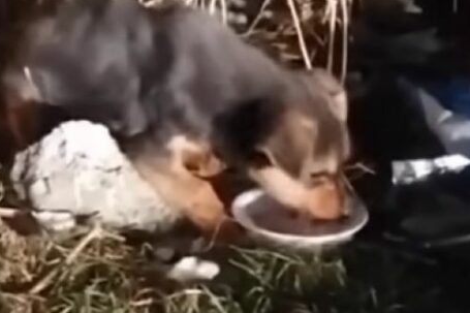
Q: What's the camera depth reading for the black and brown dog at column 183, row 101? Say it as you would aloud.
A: ten feet
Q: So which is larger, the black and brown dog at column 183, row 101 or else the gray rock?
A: the black and brown dog
